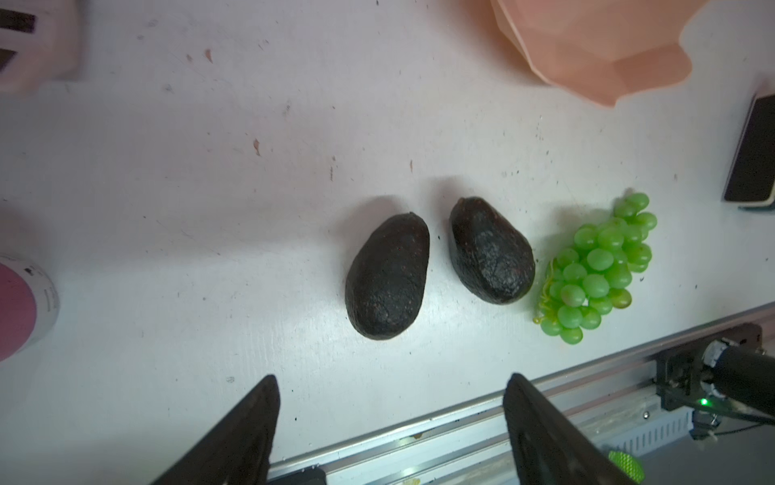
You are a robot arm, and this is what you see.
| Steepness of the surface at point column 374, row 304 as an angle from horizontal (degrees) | 17 |
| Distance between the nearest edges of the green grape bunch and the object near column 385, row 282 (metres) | 0.131 |
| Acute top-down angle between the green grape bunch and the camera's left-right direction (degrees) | 41 |
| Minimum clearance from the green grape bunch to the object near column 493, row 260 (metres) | 0.049 |
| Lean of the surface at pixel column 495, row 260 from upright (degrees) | 76 |
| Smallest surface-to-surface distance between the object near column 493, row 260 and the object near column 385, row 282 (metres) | 0.025 |
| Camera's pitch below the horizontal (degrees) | 74 |
